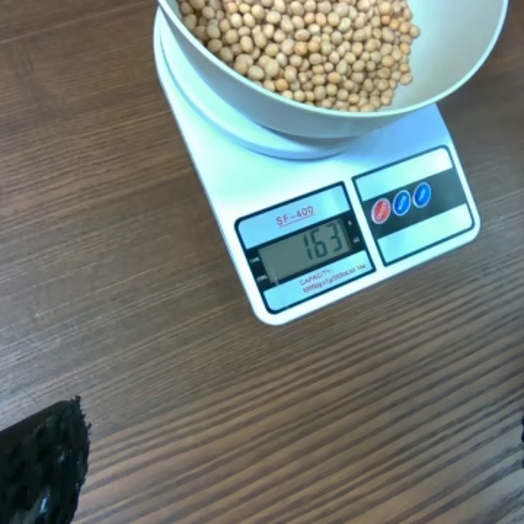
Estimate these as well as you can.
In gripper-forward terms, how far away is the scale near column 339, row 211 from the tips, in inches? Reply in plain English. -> Ignoring sideways offset, the scale near column 339, row 211 is ahead of the fingertips along the approach axis by 7.2 in.
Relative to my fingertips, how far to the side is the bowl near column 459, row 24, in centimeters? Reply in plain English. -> Compared with the fingertips, the bowl near column 459, row 24 sits off to the side by 7.3 cm to the right.
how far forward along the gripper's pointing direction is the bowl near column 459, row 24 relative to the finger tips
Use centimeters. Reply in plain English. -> The gripper's remaining advance to be level with the bowl near column 459, row 24 is 19.9 cm.
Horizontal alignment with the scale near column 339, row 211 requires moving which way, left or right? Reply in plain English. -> The lateral correction needed for the scale near column 339, row 211 is to the right.
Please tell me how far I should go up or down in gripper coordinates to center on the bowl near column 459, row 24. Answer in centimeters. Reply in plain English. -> The up/down move of the end effector in its own frame that lines it up with the bowl near column 459, row 24 is 7.6 cm up.
